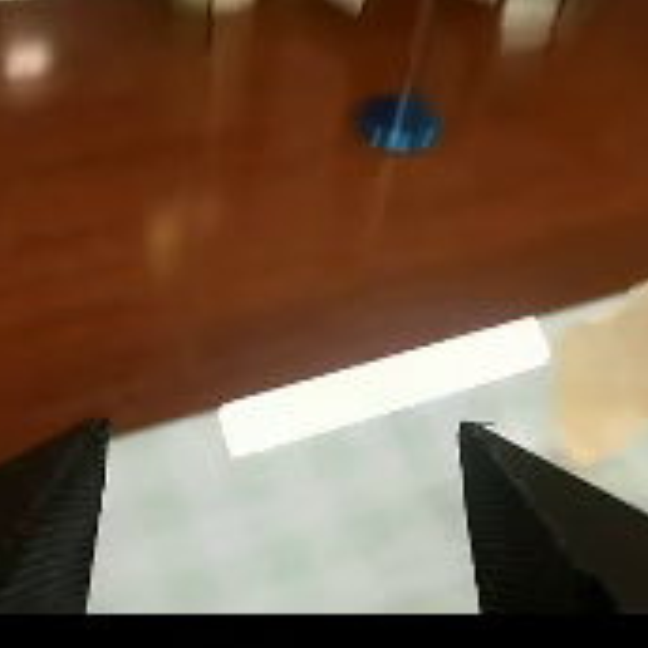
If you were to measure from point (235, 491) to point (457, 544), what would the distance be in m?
0.189

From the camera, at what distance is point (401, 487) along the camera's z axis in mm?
783

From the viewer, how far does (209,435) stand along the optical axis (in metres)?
0.792

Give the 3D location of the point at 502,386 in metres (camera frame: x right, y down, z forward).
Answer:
(0.170, 0.059, 0.870)

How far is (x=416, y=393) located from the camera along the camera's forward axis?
85.1cm

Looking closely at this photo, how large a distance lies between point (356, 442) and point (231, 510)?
0.129 meters

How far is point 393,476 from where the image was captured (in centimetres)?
78.9

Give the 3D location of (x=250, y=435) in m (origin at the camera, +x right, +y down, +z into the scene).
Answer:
(-0.065, 0.098, 0.797)

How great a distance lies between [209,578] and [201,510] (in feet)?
0.195

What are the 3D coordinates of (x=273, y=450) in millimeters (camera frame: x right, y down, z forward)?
(-44, 110, 790)

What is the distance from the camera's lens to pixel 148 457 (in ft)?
2.526

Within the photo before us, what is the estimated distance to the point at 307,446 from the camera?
797 mm

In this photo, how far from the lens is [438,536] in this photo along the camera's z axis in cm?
75.7

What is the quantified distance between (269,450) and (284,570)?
4.40 inches

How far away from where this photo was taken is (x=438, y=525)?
2.507 ft

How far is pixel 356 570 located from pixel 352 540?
1.03 inches

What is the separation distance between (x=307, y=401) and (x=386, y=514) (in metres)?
0.129

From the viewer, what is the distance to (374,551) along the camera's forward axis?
0.741m
